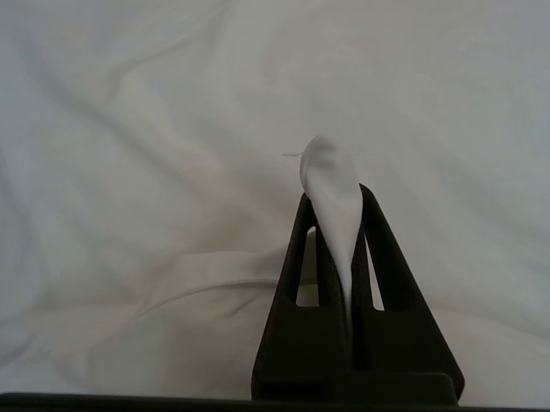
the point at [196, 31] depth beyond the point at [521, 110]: 52mm
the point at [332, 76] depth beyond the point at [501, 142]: 43mm
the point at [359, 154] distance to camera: 223mm
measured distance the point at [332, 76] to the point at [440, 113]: 73mm
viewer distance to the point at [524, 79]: 204mm
